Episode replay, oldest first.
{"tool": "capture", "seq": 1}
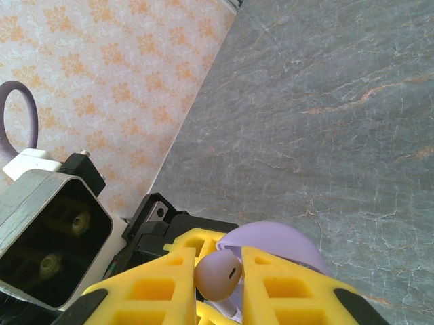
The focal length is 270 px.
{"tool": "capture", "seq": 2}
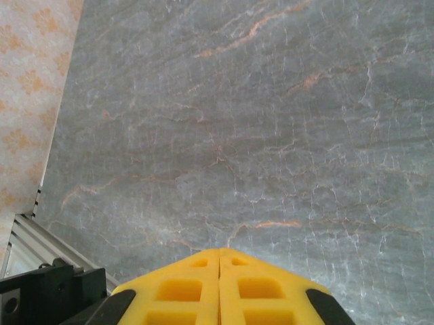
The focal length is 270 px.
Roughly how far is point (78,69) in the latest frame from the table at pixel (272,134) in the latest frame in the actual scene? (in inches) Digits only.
18.9
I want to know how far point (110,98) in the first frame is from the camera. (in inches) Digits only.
26.7
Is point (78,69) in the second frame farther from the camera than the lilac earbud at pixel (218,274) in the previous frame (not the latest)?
Yes.
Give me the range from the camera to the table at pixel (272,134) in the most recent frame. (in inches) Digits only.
13.0
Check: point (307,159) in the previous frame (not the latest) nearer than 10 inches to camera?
No.
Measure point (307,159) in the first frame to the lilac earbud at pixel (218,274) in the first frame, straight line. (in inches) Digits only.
13.7
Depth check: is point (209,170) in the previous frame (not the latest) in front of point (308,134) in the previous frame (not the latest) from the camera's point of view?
No.
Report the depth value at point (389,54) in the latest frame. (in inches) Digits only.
10.8
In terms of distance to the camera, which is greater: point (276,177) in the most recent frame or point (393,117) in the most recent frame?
point (276,177) in the most recent frame
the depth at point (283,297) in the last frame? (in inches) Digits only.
2.5
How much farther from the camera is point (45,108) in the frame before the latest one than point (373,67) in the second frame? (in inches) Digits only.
12.8
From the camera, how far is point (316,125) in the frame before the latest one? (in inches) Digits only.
16.1
